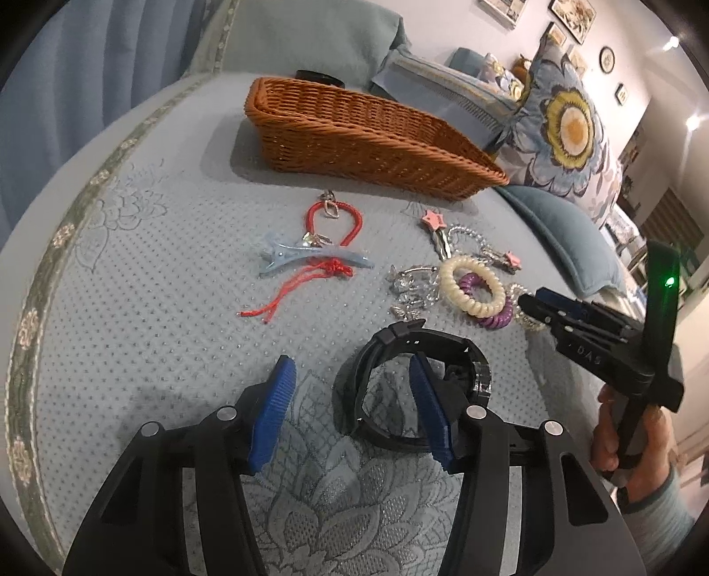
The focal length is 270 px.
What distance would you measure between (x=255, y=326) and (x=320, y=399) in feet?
0.162

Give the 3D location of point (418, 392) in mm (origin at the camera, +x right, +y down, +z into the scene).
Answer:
(25, 39, 99)

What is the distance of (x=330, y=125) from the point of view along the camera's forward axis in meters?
0.175

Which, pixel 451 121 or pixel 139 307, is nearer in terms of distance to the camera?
pixel 139 307

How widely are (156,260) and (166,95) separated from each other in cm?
55.4

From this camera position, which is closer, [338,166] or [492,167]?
[338,166]

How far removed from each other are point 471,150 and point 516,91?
4.039ft

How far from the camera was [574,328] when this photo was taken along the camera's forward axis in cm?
15.5

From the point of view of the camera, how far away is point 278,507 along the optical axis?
0.086 metres

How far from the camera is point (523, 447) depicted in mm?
61

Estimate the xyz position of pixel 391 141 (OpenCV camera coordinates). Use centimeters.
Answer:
(3.1, -12.2, 19.5)

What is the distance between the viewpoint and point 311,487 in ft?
0.314

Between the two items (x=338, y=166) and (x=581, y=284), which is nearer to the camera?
(x=338, y=166)

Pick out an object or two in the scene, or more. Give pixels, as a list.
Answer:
- black watch (415, 347)

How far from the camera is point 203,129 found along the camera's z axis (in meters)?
0.257

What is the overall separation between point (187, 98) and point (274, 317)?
528 millimetres

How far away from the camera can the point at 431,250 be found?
0.721ft

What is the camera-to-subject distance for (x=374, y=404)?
5.06 inches
